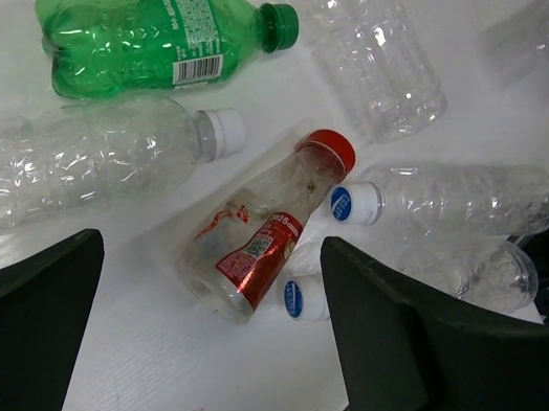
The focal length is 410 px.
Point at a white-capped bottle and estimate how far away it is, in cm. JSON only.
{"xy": [425, 198], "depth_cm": 30.3}
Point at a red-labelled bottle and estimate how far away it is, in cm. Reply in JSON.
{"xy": [239, 252], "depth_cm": 23.6}
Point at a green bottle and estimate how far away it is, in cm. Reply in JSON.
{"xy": [174, 36], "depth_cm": 22.5}
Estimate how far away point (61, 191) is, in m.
0.254
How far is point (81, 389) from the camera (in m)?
0.254
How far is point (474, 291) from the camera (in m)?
0.371
